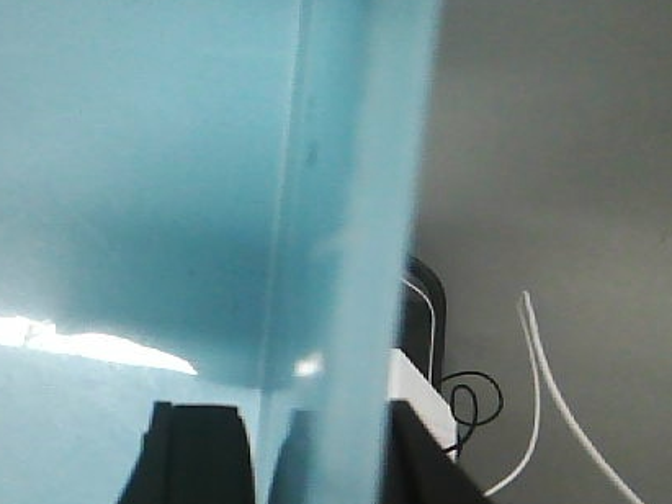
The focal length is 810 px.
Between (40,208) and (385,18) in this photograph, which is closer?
(385,18)

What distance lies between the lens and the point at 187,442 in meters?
0.103

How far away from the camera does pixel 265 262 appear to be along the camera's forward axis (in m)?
0.190

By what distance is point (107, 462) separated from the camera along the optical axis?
0.610ft

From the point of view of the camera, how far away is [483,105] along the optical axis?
1043mm

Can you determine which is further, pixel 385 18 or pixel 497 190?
pixel 497 190

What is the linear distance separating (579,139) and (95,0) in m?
0.949

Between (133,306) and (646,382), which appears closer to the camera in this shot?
(133,306)

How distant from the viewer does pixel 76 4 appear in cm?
17.8

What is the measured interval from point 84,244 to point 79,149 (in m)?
0.022

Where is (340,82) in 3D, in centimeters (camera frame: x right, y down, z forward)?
(0.1, -3.2, 15.1)

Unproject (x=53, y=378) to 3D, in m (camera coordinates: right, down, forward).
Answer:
(-0.064, 0.029, 0.180)

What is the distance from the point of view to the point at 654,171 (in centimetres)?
106.6

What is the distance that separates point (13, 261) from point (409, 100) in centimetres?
12.0

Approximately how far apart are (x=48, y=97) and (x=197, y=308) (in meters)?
0.059

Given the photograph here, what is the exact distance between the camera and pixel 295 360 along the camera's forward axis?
16.6 centimetres

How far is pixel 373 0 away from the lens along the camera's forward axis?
137 mm
